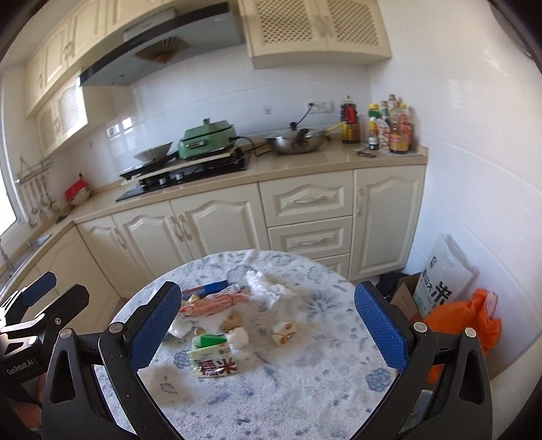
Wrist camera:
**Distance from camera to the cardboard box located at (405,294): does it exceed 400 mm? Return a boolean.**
True

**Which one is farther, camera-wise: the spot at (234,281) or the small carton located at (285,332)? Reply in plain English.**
The spot at (234,281) is further away.

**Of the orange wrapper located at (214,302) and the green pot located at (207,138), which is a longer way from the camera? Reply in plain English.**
The green pot is further.

